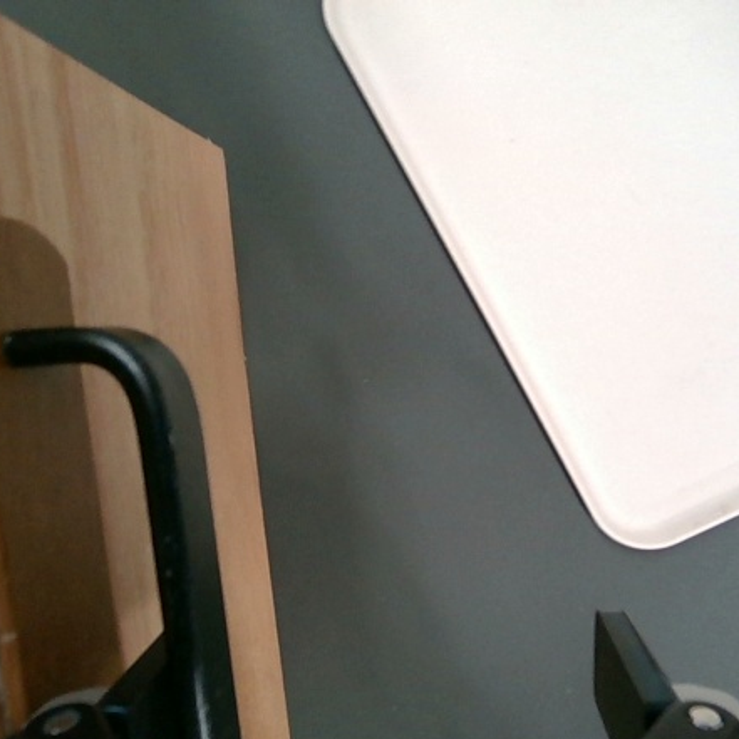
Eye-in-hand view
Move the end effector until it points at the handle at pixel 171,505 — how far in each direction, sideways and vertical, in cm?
left by 3.9, up by 3.9
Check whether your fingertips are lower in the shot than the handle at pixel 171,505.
yes
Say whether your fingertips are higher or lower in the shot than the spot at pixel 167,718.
higher
